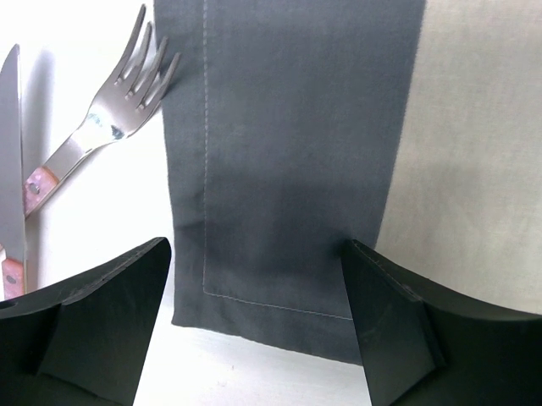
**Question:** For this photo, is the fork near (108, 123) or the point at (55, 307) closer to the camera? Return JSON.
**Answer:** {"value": "point at (55, 307)"}

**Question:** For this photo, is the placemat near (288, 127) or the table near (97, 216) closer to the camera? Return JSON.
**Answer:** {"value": "placemat"}

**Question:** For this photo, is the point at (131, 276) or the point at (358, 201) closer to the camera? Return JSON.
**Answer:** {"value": "point at (131, 276)"}

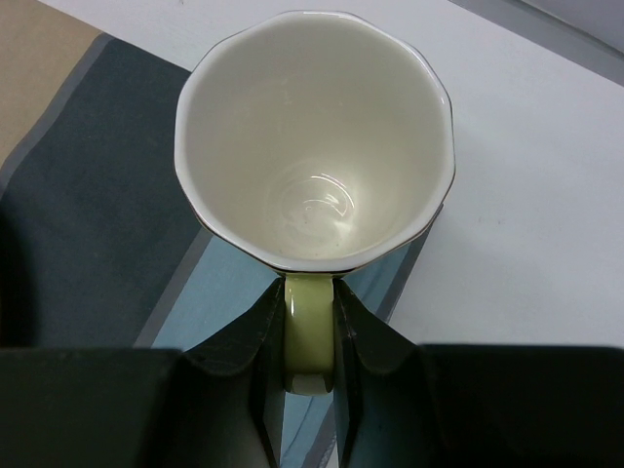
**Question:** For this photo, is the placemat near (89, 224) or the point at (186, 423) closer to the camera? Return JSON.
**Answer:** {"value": "point at (186, 423)"}

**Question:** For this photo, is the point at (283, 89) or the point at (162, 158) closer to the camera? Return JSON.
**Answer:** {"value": "point at (283, 89)"}

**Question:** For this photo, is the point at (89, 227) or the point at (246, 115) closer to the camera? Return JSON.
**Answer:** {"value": "point at (246, 115)"}

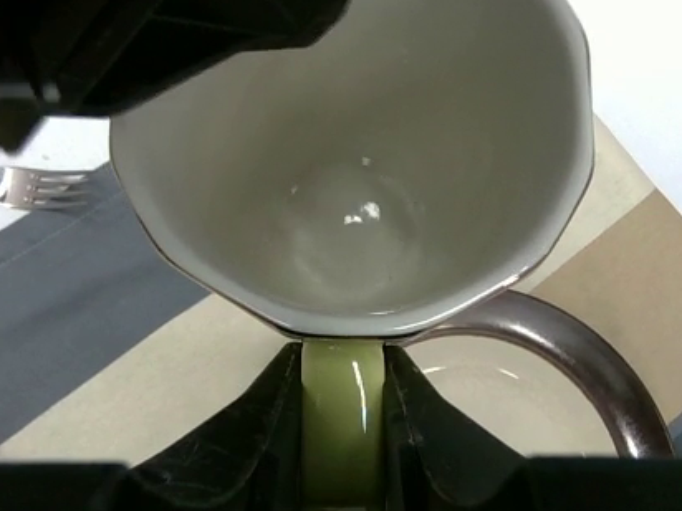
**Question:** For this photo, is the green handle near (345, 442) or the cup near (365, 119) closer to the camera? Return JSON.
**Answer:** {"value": "green handle"}

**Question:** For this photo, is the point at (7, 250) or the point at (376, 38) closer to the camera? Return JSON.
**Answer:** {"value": "point at (376, 38)"}

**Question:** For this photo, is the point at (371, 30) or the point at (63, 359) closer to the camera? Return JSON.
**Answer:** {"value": "point at (371, 30)"}

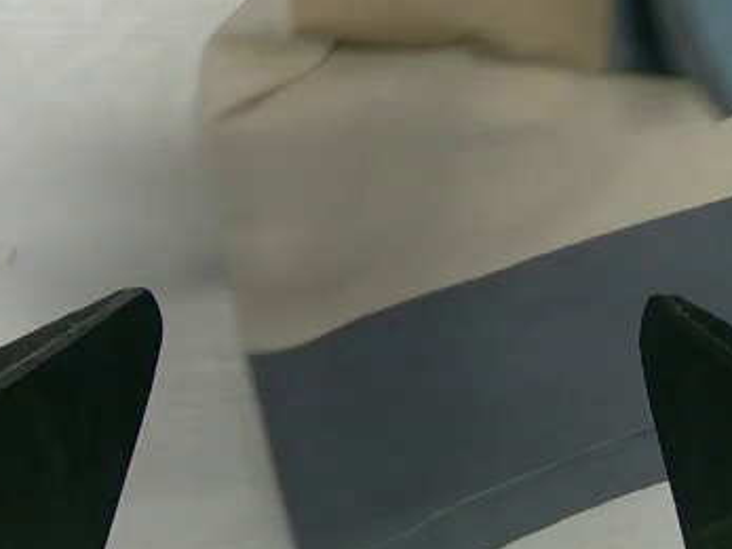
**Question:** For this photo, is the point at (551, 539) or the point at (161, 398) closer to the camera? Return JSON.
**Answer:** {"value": "point at (161, 398)"}

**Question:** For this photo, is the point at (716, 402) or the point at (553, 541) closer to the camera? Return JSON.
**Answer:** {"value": "point at (716, 402)"}

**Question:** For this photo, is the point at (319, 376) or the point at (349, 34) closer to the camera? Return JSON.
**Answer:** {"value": "point at (349, 34)"}

